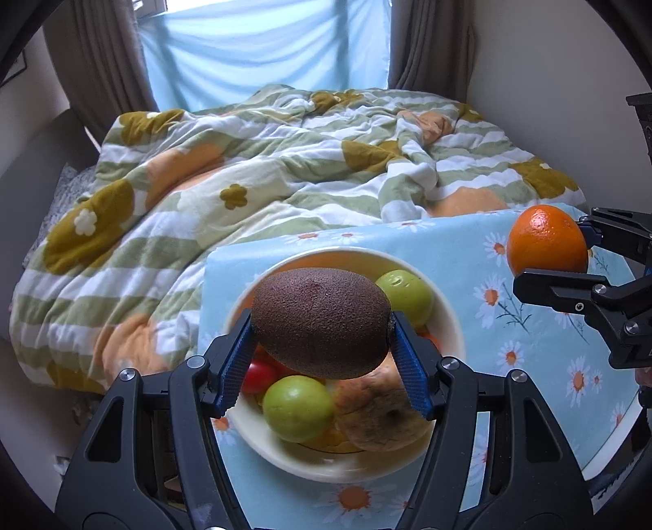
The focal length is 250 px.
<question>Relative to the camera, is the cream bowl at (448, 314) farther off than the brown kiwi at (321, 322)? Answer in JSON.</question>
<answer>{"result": true}</answer>
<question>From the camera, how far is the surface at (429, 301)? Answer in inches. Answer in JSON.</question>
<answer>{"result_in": 7.2}</answer>
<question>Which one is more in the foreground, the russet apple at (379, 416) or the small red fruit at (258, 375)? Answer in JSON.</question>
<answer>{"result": "russet apple"}</answer>
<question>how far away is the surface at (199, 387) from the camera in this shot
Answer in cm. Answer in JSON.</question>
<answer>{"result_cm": 6.5}</answer>
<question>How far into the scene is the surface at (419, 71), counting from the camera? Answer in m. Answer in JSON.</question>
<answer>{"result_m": 1.034}</answer>
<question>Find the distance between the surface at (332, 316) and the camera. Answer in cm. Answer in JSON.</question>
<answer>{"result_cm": 9.1}</answer>
